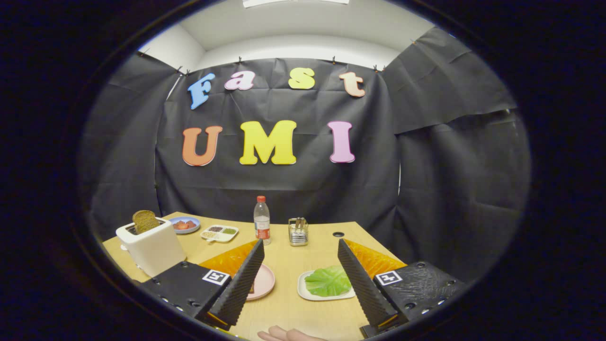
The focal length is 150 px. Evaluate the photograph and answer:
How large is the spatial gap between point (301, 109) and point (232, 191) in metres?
0.748

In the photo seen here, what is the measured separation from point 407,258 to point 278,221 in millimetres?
909

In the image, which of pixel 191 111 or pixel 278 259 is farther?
pixel 191 111

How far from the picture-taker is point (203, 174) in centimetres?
82.0

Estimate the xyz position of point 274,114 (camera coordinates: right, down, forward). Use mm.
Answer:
(-211, -434, 894)

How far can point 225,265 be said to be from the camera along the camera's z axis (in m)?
0.078

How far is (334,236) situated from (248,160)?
2.260ft

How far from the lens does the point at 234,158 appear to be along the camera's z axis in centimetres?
87.0

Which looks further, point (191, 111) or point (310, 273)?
point (191, 111)

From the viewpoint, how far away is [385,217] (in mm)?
922

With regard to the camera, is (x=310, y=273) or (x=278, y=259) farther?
(x=278, y=259)

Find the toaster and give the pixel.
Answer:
[151, 248]

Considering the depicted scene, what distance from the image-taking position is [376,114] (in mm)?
939

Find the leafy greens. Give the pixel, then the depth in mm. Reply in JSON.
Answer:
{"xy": [327, 281], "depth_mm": 307}

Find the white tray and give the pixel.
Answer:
(303, 288)

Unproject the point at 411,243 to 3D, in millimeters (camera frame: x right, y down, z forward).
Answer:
(646, 494, 677)

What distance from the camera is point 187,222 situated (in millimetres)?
550

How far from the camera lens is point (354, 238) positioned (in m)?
0.595

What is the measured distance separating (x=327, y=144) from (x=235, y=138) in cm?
58.5

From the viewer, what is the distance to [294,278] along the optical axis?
336mm
